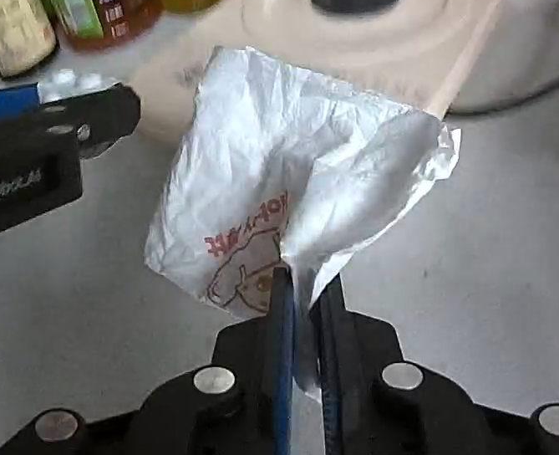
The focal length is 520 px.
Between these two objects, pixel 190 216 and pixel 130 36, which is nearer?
pixel 190 216

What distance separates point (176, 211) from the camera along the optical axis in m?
0.146

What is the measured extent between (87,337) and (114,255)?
44mm

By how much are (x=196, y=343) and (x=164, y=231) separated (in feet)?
0.240

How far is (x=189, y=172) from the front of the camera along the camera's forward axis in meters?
0.144

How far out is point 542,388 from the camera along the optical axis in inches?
6.48

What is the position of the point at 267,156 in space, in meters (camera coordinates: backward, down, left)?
(-0.138, -0.019, 0.003)

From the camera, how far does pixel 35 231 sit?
258 millimetres

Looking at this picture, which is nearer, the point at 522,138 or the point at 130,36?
the point at 522,138

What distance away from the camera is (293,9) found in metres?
0.299

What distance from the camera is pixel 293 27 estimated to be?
0.285 metres

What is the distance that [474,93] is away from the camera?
0.858 feet

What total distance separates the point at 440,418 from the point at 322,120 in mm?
87

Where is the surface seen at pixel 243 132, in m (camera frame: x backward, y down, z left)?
(-0.141, -0.026, 0.010)

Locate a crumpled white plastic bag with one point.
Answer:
(292, 176)

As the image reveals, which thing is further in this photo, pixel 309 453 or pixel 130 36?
pixel 130 36

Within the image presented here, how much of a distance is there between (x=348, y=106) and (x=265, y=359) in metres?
0.074

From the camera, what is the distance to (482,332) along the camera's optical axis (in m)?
0.184
